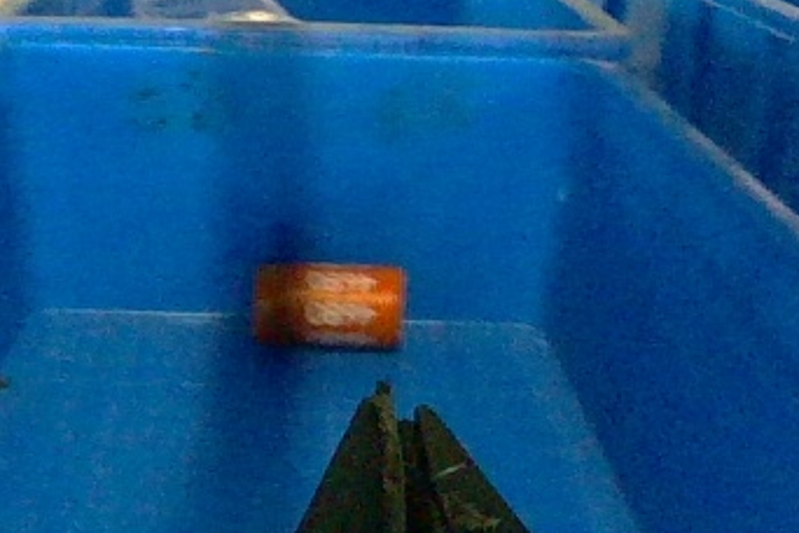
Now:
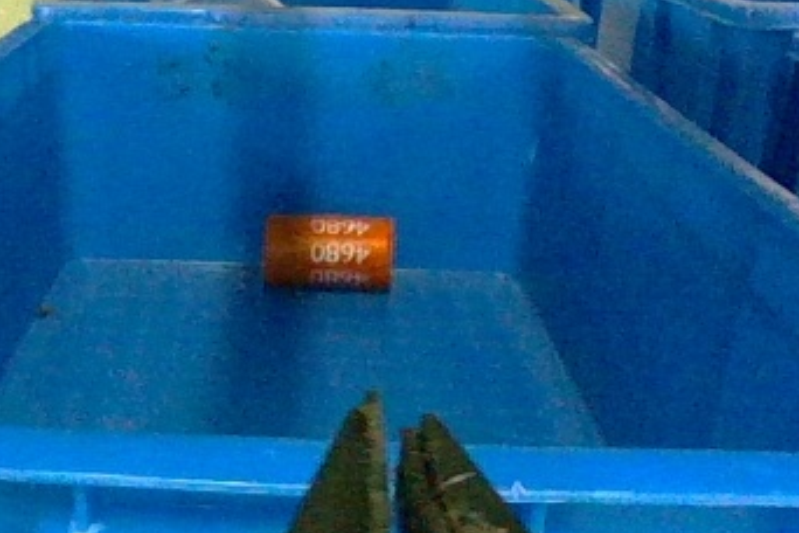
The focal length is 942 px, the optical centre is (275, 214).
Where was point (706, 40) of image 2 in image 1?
[757, 53]
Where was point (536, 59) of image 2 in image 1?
[566, 86]
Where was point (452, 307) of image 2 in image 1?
[468, 370]
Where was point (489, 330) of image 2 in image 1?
[512, 401]
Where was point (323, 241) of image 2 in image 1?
[322, 300]
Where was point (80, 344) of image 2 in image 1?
[40, 425]
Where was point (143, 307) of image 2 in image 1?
[115, 374]
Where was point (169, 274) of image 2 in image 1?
[146, 329]
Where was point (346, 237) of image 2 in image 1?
[348, 294]
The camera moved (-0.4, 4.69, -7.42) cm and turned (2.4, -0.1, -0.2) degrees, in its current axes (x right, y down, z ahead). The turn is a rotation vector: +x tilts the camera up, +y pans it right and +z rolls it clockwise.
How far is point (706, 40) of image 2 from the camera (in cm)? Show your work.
Match in image 1: (757, 53)
Lens distortion: small
Corrected for the turn = (757, 53) rotated by (-2.4, 0.1, 0.2) degrees = (757, 95)
Parallax in y = 95 - 40 = 55 px
Pixels from centre = 95 - 214 = -119 px
Depth = (focal length · move down - pixels from centre · move ahead) / parallax = (942 · 4.69 - (-119) · (-7.42)) / 55 = (4417.98 - 882.98) / 55 = 3535 / 55 = 64.3 cm
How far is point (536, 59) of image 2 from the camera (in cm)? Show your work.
Match in image 1: (566, 86)
Lens distortion: small
Corrected for the turn = (566, 86) rotated by (-2.4, 0.1, 0.2) degrees = (567, 127)
Parallax in y = 127 - 59 = 68 px
Pixels from centre = 127 - 214 = -87 px
Depth = (focal length · move down - pixels from centre · move ahead) / parallax = (942 · 4.69 - (-87) · (-7.42)) / 68 = (4417.98 - 645.54) / 68 = 3772.44 / 68 = 55.5 cm
